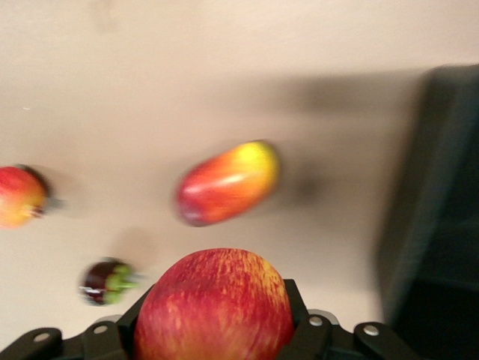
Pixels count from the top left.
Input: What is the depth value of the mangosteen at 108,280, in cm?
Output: That's 40 centimetres.
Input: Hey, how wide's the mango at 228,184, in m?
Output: It measures about 0.06 metres.
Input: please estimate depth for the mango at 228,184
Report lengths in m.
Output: The camera is 0.27 metres from the mango at 228,184.
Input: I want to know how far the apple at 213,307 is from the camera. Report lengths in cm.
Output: Its depth is about 10 centimetres.
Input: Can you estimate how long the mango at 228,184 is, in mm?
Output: around 117 millimetres
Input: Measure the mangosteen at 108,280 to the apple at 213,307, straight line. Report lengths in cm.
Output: Roughly 36 centimetres.
